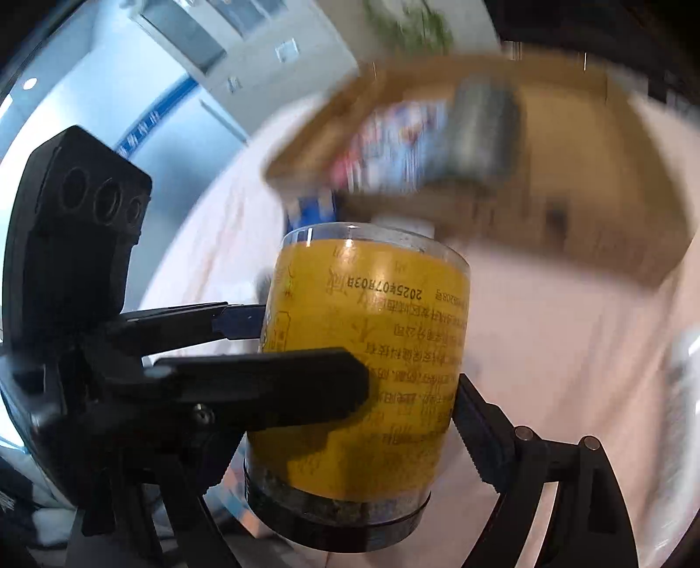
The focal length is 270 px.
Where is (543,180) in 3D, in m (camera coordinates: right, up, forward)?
(0.211, 0.135, 0.221)

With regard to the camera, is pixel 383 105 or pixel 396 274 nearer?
pixel 396 274

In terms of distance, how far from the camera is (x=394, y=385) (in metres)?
0.08

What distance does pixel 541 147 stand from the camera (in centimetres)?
23.2

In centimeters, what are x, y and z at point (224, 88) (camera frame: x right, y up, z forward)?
(-62.1, 103.9, 88.9)

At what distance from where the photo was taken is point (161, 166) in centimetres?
108.0

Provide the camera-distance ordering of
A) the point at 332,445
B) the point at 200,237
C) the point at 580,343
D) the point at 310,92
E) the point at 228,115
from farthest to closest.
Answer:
the point at 228,115
the point at 310,92
the point at 200,237
the point at 580,343
the point at 332,445

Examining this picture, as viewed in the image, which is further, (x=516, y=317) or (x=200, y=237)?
(x=200, y=237)

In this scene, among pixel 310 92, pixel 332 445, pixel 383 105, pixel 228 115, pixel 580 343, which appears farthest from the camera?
pixel 228 115

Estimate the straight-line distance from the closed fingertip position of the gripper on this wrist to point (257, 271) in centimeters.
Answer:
30.2

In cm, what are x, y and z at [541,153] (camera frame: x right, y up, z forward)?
(22.9, 18.0, 22.9)

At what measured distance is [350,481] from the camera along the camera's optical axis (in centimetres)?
7.4

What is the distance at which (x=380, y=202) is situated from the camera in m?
0.28

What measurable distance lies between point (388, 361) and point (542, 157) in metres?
0.33

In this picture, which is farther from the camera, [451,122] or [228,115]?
[228,115]

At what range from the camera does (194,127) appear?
1073 mm

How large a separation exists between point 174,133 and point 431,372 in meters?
1.66

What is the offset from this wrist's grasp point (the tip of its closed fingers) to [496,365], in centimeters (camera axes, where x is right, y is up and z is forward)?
(11.7, -1.5, 6.6)

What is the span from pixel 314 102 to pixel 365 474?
795 millimetres

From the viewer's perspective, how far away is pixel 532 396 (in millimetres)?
171

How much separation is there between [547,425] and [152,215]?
5.902 feet

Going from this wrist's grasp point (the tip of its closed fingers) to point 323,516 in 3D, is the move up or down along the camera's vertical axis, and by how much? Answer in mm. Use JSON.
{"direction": "down", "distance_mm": 37}

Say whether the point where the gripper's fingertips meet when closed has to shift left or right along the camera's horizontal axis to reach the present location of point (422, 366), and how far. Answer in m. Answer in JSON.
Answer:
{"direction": "right", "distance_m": 0.021}

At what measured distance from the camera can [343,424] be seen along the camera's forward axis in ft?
0.25

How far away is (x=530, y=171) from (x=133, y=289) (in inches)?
77.61

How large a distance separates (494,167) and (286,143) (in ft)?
1.09

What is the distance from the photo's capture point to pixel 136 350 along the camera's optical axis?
5.03 inches
